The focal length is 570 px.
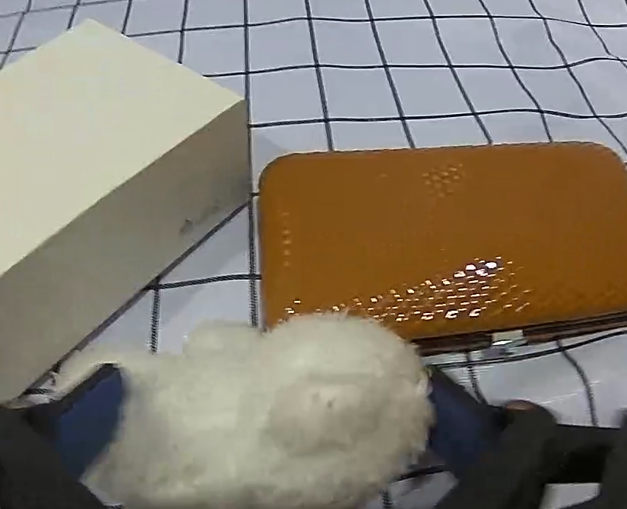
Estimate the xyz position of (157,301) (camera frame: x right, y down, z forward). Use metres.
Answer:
(-0.055, 0.017, 0.195)

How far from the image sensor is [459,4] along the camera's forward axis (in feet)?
1.012

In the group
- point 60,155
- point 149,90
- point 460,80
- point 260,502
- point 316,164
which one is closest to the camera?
point 260,502

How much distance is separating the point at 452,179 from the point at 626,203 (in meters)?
0.073

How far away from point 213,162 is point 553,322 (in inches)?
4.93

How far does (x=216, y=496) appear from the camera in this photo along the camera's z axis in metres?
0.107

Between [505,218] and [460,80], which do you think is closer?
[505,218]

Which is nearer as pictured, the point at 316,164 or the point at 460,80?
the point at 316,164

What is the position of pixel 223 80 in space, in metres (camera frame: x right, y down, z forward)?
(-0.044, -0.087, 0.271)

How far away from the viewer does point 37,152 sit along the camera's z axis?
16.3 centimetres

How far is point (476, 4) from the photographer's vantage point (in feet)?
1.013

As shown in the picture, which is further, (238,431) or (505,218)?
(505,218)

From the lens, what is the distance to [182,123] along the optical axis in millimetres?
173

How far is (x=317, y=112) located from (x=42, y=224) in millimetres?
146

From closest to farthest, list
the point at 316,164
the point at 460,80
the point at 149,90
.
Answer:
the point at 149,90 → the point at 316,164 → the point at 460,80

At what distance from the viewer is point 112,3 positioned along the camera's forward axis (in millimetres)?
308

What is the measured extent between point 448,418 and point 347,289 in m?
0.071

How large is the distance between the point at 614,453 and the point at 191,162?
146 millimetres

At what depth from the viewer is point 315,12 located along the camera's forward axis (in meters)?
0.301

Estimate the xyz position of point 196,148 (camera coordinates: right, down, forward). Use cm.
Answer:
(-3.7, -3.4, 17.5)

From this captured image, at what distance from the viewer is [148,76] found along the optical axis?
7.38 inches

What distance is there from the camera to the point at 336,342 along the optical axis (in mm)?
123

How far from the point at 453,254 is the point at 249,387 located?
0.092 metres
